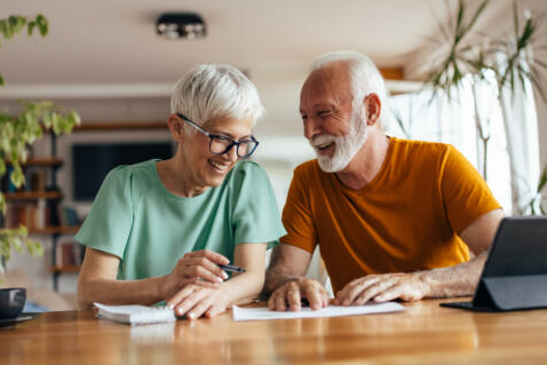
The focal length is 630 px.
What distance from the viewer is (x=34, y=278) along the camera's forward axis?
7762mm

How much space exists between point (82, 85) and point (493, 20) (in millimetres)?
4584

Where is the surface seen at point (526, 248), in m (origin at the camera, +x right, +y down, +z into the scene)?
(0.46, 0.12, 1.12)

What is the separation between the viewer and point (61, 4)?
471cm

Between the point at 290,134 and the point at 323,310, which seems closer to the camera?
the point at 323,310

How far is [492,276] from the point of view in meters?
1.13

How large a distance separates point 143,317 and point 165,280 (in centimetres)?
24

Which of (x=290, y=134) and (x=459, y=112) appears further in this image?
(x=290, y=134)

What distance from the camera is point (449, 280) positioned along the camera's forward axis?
1.46 meters

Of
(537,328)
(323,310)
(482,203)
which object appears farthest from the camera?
(482,203)

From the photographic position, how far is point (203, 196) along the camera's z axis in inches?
66.7

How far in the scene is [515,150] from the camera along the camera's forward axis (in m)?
4.59

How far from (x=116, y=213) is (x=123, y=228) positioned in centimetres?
4

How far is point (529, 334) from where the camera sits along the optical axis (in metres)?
0.83

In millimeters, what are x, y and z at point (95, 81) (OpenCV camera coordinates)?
(-2017, -1140, 7180)

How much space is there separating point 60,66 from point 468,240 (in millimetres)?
5580

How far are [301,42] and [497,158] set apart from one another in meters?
2.03

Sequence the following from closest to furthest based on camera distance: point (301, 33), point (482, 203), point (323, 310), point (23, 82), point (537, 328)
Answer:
point (537, 328)
point (323, 310)
point (482, 203)
point (301, 33)
point (23, 82)

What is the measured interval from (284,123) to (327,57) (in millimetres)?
5343

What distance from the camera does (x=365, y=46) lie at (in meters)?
6.02

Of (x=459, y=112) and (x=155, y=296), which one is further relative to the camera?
(x=459, y=112)

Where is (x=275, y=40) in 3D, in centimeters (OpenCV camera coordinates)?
(2, -128, 573)

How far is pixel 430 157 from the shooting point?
75.6 inches
